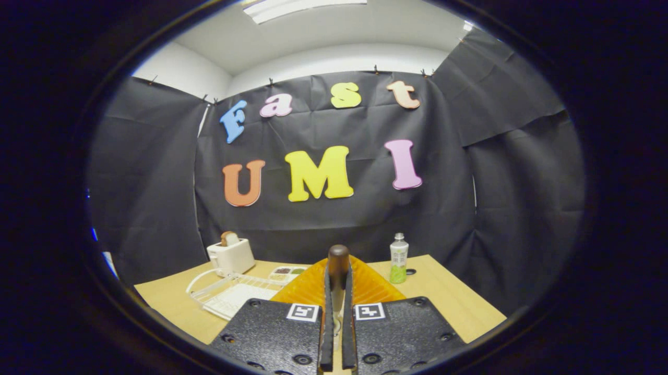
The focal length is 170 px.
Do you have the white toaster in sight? Yes
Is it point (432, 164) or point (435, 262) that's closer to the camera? Point (435, 262)
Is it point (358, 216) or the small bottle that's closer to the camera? The small bottle
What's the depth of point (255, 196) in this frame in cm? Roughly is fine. About 89 cm
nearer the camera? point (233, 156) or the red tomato I'd need a view that shows the red tomato, and this one doesn't.
